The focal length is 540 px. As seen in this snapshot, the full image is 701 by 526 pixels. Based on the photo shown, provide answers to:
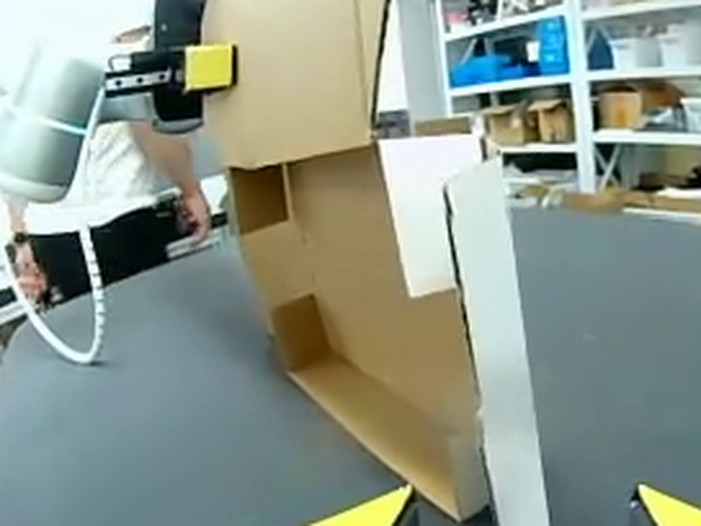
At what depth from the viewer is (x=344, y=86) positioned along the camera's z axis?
0.166m

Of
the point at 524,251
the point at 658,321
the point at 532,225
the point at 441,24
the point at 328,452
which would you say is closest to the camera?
the point at 328,452

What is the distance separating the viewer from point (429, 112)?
12.506 feet

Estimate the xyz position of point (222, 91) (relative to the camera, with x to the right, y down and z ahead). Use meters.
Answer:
(-0.076, -0.094, 0.292)

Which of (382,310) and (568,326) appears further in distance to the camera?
(568,326)

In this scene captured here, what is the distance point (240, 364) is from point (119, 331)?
8.83 inches

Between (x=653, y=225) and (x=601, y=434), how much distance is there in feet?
1.371

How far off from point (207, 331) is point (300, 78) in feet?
1.083

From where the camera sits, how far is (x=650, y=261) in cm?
42.8

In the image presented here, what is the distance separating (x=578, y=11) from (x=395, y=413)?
9.849ft

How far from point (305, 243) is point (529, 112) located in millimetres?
3103

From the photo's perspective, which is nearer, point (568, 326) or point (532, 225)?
point (568, 326)

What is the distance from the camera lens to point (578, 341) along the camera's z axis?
310 millimetres

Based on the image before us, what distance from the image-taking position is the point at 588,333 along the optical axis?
1.038 feet

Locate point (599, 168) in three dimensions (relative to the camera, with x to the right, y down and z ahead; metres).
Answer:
(1.435, -0.581, 2.930)

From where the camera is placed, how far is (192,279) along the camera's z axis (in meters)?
0.692

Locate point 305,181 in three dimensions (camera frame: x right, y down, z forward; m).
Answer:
(-0.028, -0.048, 0.323)

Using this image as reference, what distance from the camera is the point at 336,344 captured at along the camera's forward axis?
36.3 centimetres

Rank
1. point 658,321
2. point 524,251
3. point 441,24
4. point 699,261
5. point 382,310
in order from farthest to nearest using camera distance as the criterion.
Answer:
point 441,24 > point 524,251 > point 699,261 > point 658,321 > point 382,310

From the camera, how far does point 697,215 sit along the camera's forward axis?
2211mm

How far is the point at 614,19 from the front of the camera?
2.496 m

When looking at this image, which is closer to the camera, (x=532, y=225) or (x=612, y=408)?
(x=612, y=408)

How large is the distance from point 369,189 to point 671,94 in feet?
9.443
